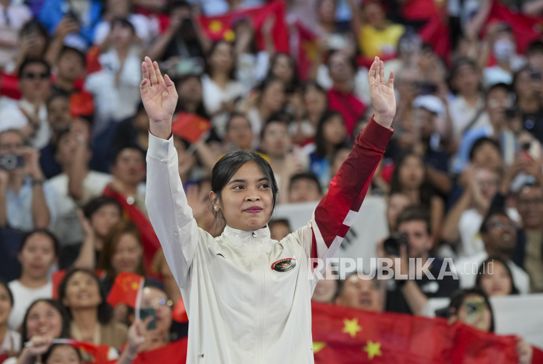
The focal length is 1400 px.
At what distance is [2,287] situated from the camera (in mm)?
9445

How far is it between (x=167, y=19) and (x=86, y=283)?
9.87 metres

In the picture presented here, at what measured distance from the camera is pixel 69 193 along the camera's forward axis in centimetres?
1293

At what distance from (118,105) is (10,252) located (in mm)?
5031

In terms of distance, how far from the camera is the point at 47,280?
1086 cm

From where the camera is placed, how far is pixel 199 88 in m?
15.8

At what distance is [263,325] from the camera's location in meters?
5.29

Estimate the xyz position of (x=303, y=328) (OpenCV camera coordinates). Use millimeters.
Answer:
(126, 569, 5465)

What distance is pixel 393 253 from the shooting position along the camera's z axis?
35.7 feet

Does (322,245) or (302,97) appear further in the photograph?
(302,97)

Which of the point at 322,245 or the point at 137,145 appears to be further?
the point at 137,145

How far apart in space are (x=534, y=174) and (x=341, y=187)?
8051 millimetres

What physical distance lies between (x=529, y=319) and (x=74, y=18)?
9.49m

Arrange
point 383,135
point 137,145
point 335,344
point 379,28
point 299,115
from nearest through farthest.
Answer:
point 383,135 → point 335,344 → point 137,145 → point 299,115 → point 379,28

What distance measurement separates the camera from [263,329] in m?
5.28

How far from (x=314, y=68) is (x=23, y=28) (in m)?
4.79

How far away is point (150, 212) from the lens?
5.26 m

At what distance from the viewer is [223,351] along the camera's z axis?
204 inches

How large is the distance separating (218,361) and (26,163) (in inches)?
294

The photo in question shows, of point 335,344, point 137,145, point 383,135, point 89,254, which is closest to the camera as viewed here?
point 383,135

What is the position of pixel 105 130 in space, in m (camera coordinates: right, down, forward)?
(-1.79, -0.55, 15.11)

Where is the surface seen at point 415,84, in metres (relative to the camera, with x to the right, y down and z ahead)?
(1.76, -1.19, 17.11)
